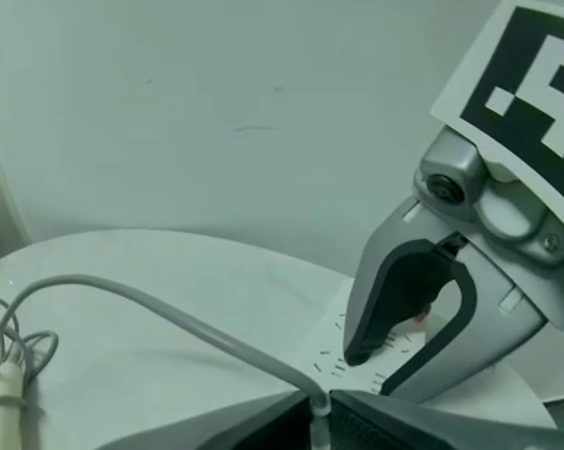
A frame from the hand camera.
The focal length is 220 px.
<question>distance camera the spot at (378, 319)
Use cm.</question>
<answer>12.2 centimetres</answer>
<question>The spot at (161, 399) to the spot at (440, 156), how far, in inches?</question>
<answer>9.1 inches</answer>
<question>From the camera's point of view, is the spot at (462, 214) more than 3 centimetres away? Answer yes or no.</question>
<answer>Yes</answer>
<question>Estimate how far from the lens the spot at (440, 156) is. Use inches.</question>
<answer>2.9 inches</answer>
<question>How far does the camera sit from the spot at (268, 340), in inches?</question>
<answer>7.1 inches</answer>
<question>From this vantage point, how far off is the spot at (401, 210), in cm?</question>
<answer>12.0 centimetres</answer>
